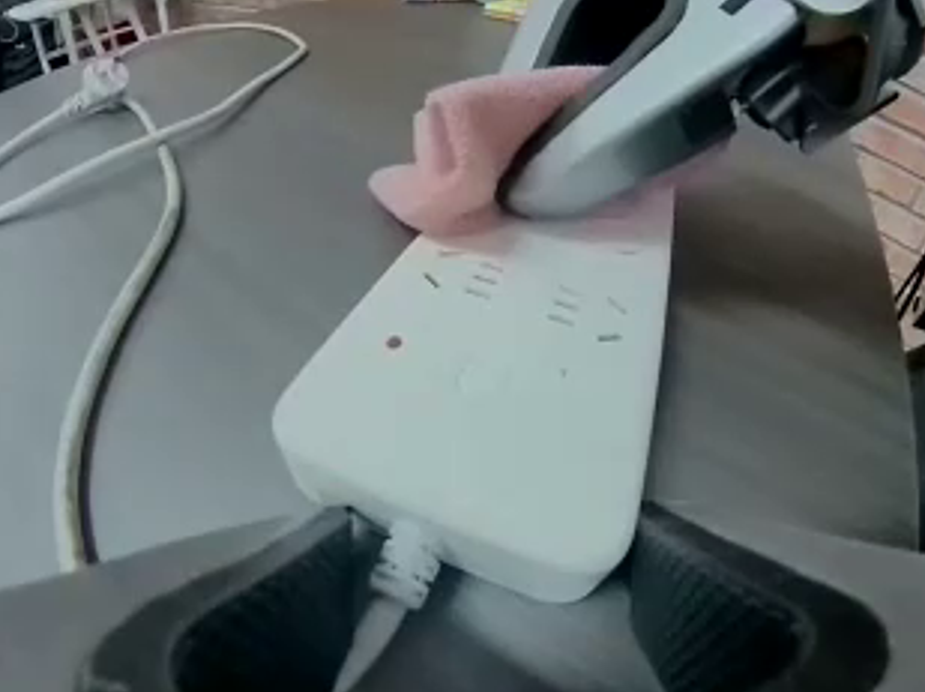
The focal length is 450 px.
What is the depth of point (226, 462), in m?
0.114
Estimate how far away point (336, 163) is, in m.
0.244
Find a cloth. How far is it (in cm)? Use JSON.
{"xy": [477, 145], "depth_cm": 12.5}
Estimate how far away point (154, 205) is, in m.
0.201
